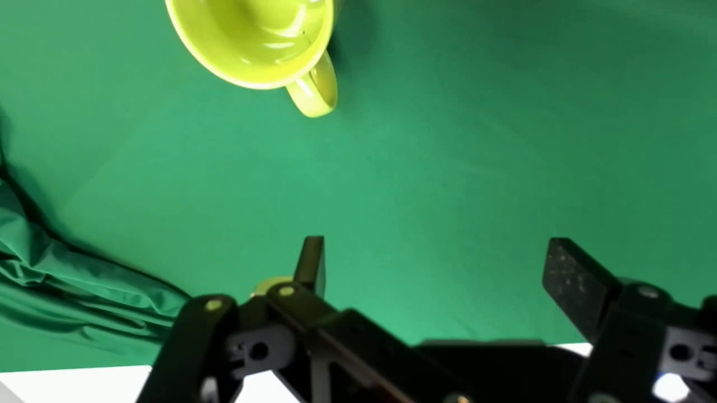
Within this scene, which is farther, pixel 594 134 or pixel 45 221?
pixel 45 221

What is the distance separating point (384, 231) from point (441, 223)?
2.20 inches

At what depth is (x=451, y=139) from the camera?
34.5 centimetres

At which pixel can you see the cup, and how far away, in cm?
(251, 42), 27.5 cm

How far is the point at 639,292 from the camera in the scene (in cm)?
11.4

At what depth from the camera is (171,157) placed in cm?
36.8

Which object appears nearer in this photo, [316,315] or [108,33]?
[316,315]

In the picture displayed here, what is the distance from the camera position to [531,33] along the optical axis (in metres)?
0.293

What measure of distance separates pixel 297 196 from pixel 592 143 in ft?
0.849

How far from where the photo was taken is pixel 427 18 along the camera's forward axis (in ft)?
0.955

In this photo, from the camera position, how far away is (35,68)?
328 millimetres

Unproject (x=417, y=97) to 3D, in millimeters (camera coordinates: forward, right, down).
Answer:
(325, 44, -84)

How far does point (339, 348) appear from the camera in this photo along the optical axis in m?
0.085

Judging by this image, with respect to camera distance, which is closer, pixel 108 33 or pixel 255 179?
pixel 108 33

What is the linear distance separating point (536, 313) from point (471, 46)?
0.312 m

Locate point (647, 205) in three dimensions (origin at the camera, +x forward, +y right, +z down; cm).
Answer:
(37.1, 25.8, 0.2)

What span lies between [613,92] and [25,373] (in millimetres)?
816

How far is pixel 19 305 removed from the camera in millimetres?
467
